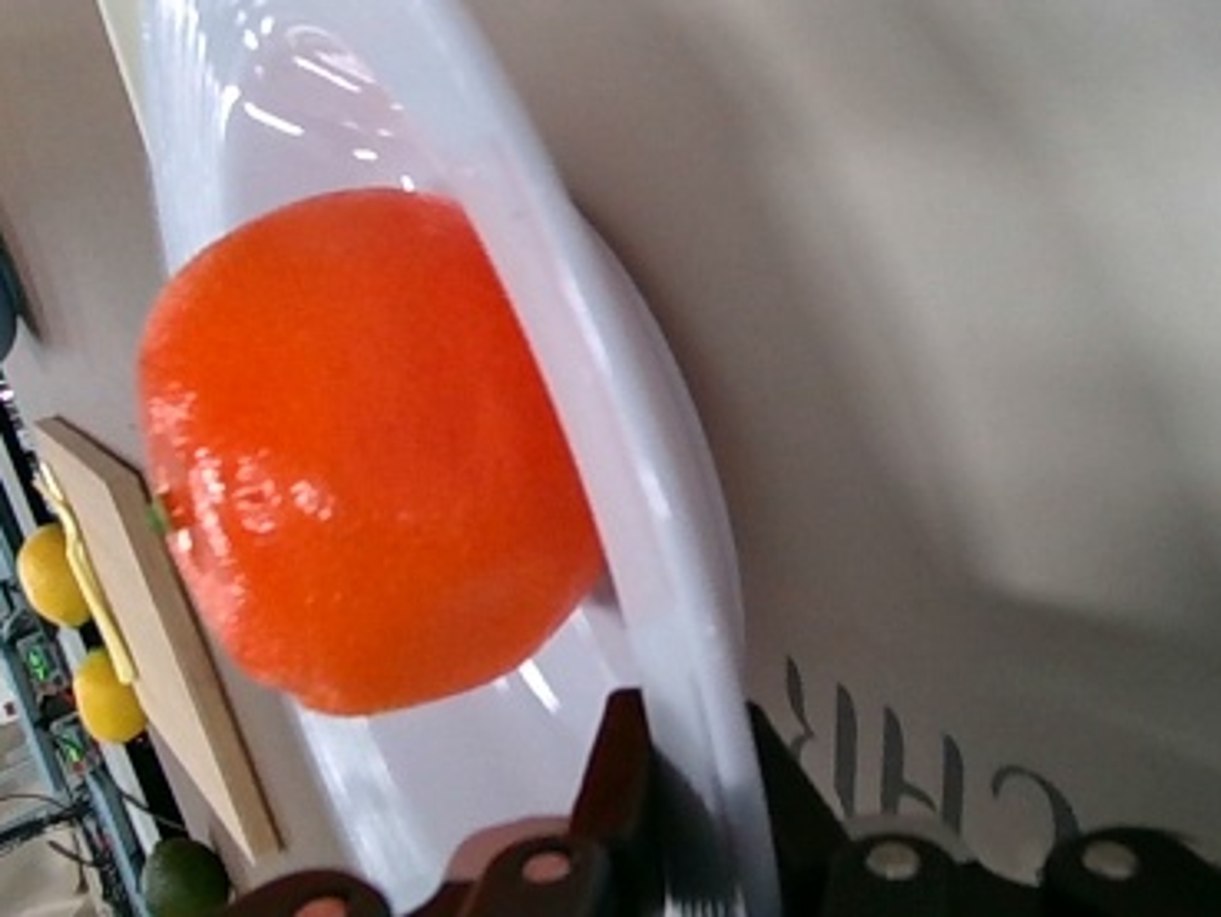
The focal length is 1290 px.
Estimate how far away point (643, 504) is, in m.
0.119
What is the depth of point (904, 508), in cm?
15.7
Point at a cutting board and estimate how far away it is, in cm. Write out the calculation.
Pixel: (180, 690)
Endpoints: (76, 428), (249, 858)
Span in the image = √((249 - 76)² + (858 - 428)²) = 463 px
True span ≈ 28.3 cm
Depth = focal length × true span / span in the image = 1290 × 28.3 / 463 = 78.8 cm
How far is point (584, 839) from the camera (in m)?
0.122
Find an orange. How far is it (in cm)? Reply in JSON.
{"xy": [372, 501], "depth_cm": 15.7}
